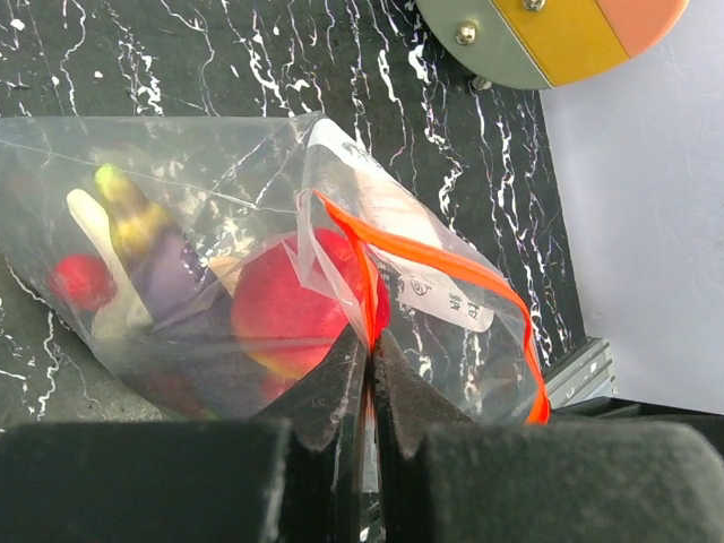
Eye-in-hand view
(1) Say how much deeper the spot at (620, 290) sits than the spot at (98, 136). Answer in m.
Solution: 0.394 m
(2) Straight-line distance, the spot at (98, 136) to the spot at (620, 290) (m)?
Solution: 0.684 m
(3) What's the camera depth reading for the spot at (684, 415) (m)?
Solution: 0.270 m
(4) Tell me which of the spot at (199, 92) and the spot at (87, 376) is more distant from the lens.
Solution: the spot at (199, 92)
